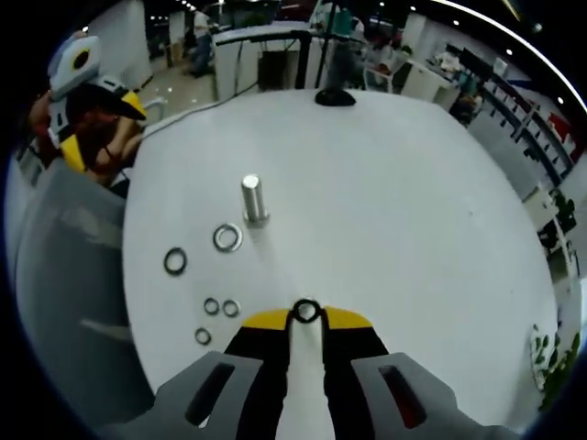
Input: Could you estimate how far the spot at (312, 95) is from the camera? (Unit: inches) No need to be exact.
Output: 17 inches.
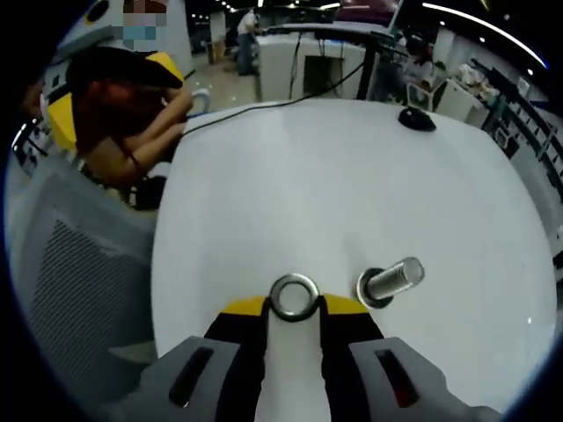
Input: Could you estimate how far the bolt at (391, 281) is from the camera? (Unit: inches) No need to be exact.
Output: 4 inches.
